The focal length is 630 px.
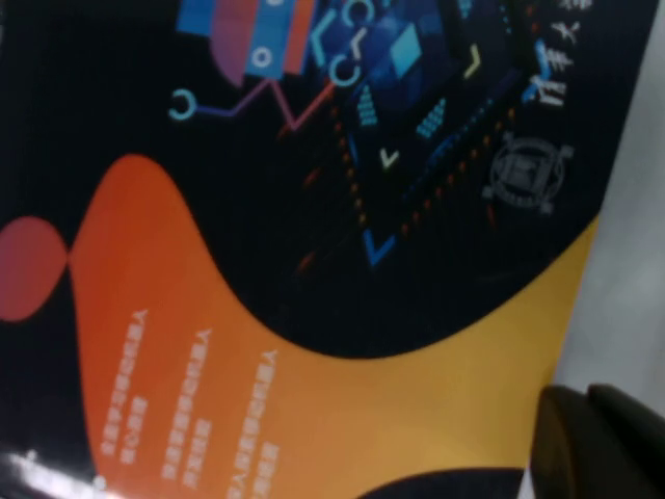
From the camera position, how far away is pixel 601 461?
8.7 cm

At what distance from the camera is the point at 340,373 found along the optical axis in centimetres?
12.5

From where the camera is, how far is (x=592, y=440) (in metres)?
0.09

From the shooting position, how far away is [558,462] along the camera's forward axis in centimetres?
10.1

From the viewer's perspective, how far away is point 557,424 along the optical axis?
0.10 m

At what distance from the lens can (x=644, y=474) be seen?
85mm

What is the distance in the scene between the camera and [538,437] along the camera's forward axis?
11.6 cm

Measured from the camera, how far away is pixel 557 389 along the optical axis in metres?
0.11

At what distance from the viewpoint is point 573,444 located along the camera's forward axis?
94 millimetres
